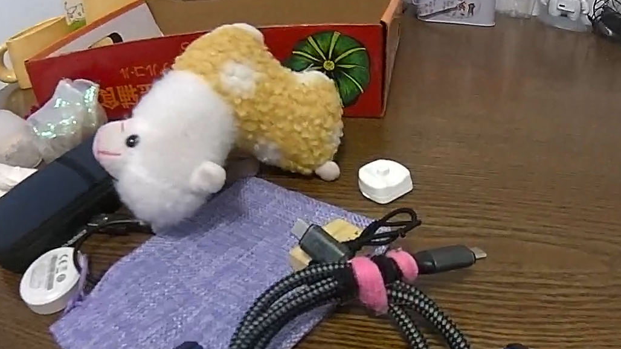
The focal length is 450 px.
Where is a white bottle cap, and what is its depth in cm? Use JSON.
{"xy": [385, 179], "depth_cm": 23.7}
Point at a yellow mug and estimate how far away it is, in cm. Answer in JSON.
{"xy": [39, 37], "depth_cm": 43.5}
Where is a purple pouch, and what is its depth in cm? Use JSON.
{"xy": [190, 282], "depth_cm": 19.1}
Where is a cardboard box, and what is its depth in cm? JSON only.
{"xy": [334, 26], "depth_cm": 26.6}
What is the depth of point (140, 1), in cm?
46.0
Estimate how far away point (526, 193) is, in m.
0.242
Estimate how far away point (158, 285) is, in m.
0.185
